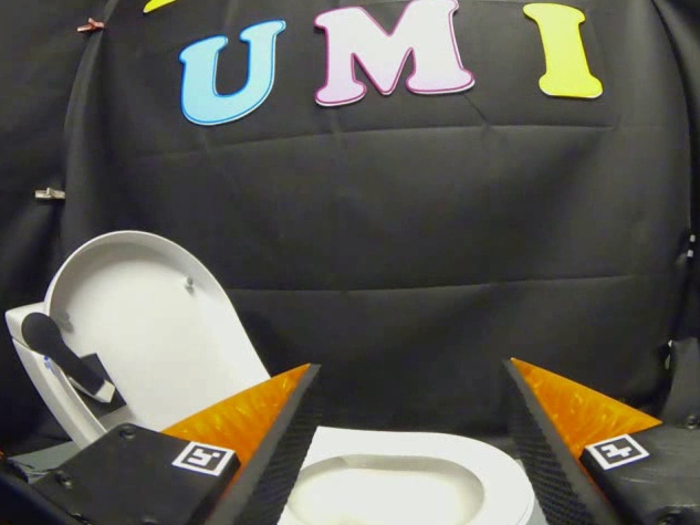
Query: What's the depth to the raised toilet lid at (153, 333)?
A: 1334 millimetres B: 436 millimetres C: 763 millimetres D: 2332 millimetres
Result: B: 436 millimetres
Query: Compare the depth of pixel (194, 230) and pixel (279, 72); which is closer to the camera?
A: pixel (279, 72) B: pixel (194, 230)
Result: A: pixel (279, 72)
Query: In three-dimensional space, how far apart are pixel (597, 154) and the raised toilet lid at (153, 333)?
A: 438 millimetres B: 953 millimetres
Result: B: 953 millimetres
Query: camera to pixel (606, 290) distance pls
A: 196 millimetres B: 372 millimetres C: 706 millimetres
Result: C: 706 millimetres
